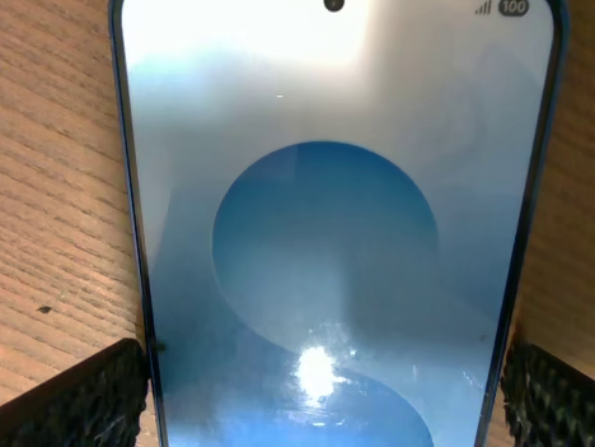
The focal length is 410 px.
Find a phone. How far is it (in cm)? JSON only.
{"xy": [335, 111], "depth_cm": 7.6}
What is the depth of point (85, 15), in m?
0.077
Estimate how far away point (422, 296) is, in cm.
8.8
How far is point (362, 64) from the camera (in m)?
0.074
